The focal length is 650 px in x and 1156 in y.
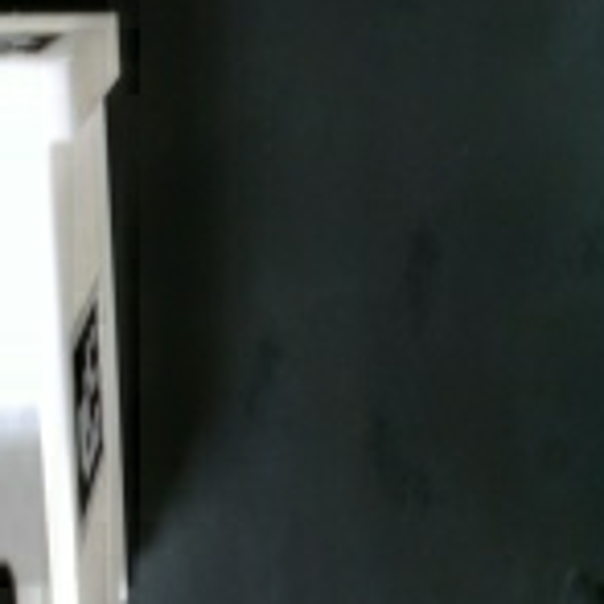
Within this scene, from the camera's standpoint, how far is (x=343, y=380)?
161 mm

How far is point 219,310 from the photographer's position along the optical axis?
0.510ft

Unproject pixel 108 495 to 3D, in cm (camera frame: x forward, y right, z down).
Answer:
(14.7, -4.4, 2.5)

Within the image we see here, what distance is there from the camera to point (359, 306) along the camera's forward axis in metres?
0.158

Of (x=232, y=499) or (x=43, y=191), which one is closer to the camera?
(x=43, y=191)

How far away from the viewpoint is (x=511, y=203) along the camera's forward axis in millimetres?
157

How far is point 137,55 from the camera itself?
14.3cm

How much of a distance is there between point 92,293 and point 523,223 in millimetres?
99

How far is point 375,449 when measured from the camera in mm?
166

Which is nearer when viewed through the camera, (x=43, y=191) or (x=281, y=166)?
(x=43, y=191)

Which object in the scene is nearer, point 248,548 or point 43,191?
point 43,191

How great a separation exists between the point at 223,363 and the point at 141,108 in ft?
0.130

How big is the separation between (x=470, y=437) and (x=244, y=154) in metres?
0.069

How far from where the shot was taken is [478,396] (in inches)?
6.49

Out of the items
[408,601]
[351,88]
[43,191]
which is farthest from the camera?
[408,601]

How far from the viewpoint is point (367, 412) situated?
164mm

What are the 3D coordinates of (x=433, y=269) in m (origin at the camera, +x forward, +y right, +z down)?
(0.158, 0.031, -0.004)

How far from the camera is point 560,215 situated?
15.8 cm

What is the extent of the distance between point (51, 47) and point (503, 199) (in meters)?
0.102

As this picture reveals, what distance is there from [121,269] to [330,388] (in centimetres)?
5.4

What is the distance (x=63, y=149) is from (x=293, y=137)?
0.055 m

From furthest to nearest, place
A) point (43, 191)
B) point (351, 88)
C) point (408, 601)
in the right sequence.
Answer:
point (408, 601)
point (351, 88)
point (43, 191)

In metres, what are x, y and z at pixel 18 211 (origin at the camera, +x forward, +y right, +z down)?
(0.147, -0.066, -0.012)
